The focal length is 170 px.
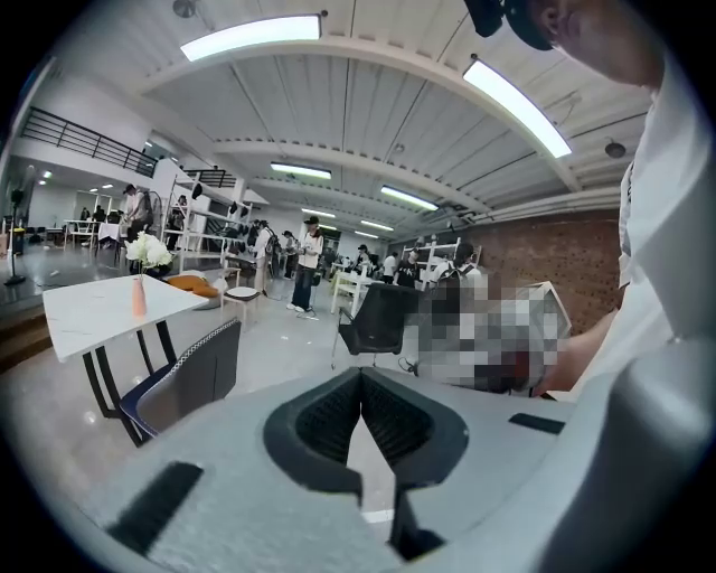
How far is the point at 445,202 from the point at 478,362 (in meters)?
4.147

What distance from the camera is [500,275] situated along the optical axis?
256.8 centimetres

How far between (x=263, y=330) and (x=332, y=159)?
9.458 ft

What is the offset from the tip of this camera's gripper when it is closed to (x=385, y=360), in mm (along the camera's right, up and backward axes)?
(338, -857, -1792)

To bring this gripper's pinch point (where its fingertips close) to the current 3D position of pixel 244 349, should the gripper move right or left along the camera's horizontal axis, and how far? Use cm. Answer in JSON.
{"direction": "left", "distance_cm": 113.7}

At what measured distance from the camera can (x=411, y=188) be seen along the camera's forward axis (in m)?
3.221

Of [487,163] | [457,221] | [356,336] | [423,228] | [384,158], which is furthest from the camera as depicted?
[423,228]

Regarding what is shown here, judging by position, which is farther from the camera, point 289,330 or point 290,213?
point 290,213

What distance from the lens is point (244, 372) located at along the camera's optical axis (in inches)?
46.92

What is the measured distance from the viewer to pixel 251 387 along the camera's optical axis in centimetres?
106.1

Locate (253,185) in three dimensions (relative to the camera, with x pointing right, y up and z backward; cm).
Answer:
(-282.8, 274.3, -383.4)

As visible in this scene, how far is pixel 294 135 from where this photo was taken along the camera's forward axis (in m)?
2.121

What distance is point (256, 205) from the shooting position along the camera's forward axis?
442.0 centimetres

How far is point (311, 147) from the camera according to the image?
2.392m

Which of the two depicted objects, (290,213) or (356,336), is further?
(290,213)

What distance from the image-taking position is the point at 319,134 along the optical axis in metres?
2.074

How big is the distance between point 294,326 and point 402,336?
1.559 metres

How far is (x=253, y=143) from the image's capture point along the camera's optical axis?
2.239m

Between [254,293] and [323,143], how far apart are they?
2.582 m

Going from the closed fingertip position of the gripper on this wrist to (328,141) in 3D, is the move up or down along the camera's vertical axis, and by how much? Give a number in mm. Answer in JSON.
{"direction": "up", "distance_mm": 2362}

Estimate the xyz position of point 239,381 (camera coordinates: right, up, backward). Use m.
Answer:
(-0.926, -0.768, -1.082)

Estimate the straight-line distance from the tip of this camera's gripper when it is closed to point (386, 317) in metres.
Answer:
1.195

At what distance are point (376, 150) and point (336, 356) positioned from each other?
3.060 metres

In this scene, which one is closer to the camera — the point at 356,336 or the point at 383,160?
the point at 356,336

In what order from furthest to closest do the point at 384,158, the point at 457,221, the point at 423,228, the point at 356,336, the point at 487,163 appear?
the point at 423,228, the point at 457,221, the point at 384,158, the point at 487,163, the point at 356,336

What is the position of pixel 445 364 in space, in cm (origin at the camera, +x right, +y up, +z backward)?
(9.4, -8.4, -15.7)

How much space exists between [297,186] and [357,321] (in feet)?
13.972
